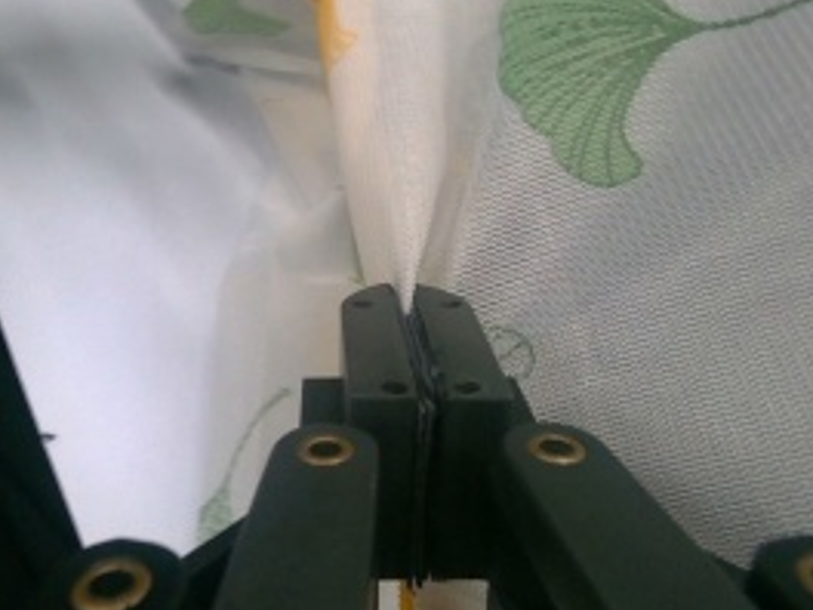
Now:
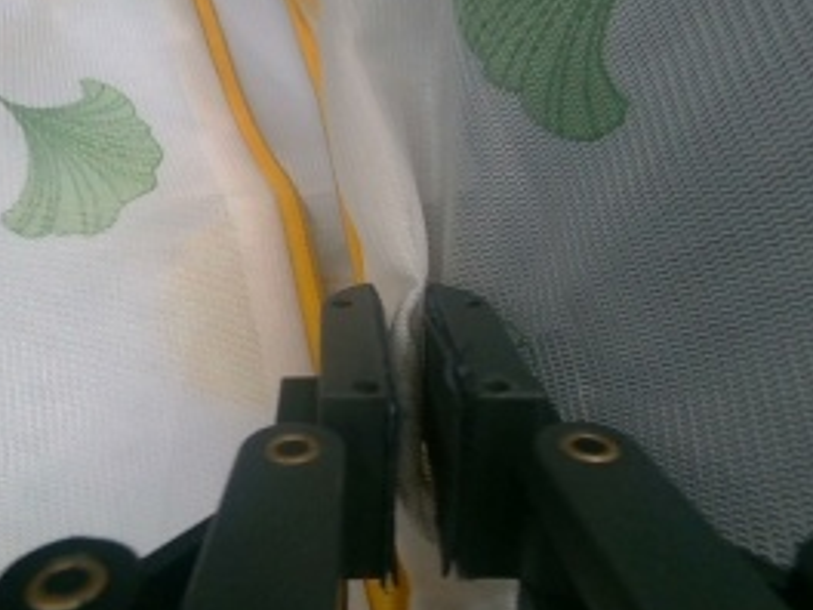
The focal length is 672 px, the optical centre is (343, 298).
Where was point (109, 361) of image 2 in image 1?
[201, 422]
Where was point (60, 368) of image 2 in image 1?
[164, 427]
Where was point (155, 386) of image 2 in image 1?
[237, 440]
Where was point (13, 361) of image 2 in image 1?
[129, 423]
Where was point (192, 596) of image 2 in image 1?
on the gripper
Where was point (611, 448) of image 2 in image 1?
on the gripper
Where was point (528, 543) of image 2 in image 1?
on the gripper
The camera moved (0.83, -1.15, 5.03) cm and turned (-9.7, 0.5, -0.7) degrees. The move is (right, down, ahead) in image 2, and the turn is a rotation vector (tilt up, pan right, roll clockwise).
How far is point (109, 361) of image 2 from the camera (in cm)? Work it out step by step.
Same point in image 1: (201, 422)
Lens distortion: small
With the camera's turn undone = (201, 422) rotated by (9.7, -0.5, 0.7) degrees = (196, 305)
Shift in x = 196 - 109 = 87 px
Pixels from centre = 196 - 343 = -147 px
Depth = (focal length * move right - pixels from centre * move ahead) / shift = (672 * 0.83 - (-147) * 5.03) / 87 = (557.76 - (-739.41)) / 87 = 1297.17 / 87 = 14.9 cm
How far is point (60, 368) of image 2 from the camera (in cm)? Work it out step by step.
Same point in image 1: (164, 427)
Lens distortion: small
With the camera's turn undone = (164, 427) rotated by (9.7, -0.5, 0.7) degrees = (160, 310)
Shift in x = 160 - 60 = 100 px
Pixels from centre = 160 - 343 = -183 px
Depth = (focal length * move right - pixels from centre * move ahead) / shift = (672 * 0.83 - (-183) * 5.03) / 100 = (557.76 - (-920.49)) / 100 = 1478.25 / 100 = 14.8 cm
